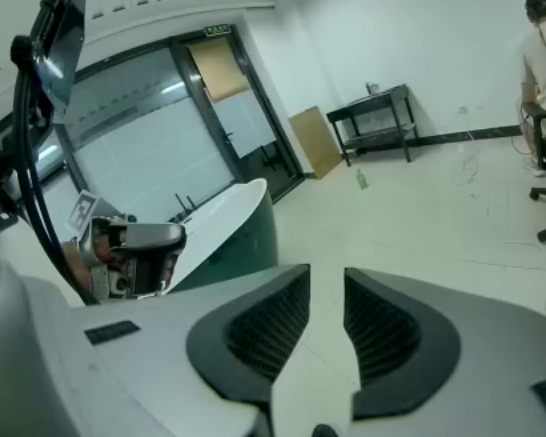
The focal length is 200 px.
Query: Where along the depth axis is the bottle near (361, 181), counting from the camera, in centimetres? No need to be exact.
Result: It's roughly 193 centimetres from the lens.
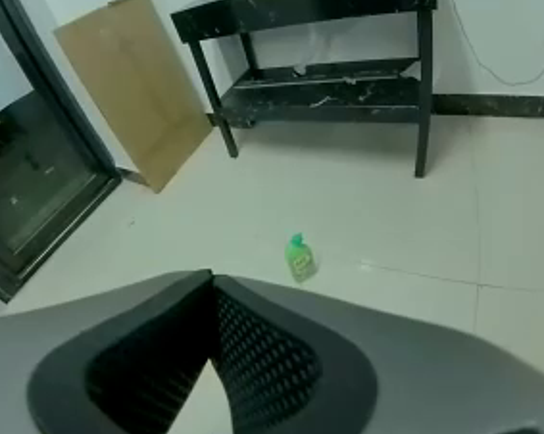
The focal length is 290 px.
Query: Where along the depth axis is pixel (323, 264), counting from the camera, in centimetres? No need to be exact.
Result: It's roughly 107 centimetres from the lens.
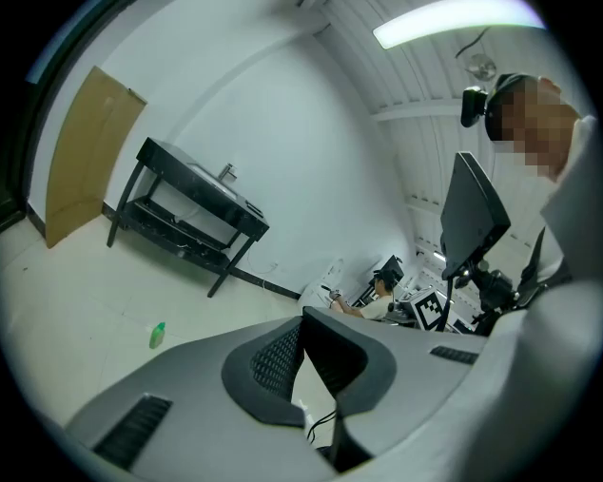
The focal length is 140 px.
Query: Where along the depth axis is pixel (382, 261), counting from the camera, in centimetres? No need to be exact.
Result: It's roughly 294 centimetres from the lens.
